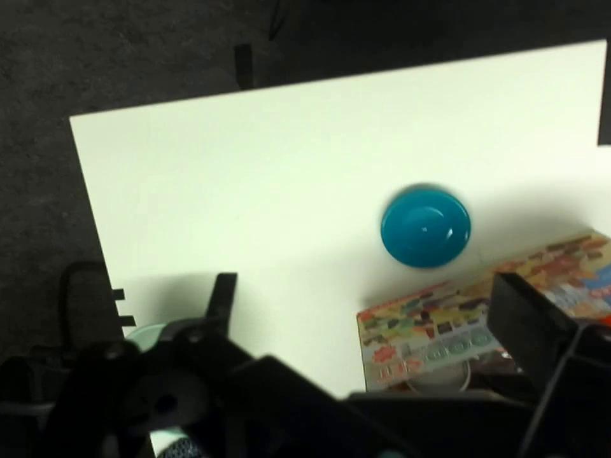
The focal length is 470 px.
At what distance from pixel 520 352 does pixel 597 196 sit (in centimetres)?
46.9

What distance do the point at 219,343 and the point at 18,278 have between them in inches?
77.54

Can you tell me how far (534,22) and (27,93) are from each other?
5.086ft

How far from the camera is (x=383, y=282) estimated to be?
0.598 m

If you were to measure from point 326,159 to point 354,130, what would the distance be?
0.154ft

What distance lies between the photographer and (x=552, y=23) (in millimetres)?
1246

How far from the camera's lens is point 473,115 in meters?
0.526

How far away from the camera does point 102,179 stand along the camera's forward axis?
61.2 cm

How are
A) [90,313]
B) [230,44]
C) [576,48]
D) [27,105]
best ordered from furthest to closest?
[90,313], [27,105], [230,44], [576,48]

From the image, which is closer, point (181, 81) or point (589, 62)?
point (589, 62)

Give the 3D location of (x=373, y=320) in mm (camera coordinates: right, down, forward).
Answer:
(80, 109, 564)

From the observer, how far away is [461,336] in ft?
1.486

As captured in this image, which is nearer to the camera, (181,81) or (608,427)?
(608,427)

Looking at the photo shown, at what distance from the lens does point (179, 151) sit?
1.919 feet

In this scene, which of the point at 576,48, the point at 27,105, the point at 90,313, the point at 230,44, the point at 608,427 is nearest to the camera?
the point at 608,427

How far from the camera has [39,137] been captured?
1556 mm

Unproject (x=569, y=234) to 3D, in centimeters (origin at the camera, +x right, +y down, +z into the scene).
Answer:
(29.7, 0.6, 55.1)

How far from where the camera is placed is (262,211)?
1.945 feet

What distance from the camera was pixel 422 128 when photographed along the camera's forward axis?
0.538m

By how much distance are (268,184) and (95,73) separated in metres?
1.177

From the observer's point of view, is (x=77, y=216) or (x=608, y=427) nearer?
(x=608, y=427)

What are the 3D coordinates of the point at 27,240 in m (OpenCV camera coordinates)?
(-1.040, 0.042, 1.681)

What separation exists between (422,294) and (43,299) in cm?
166.8
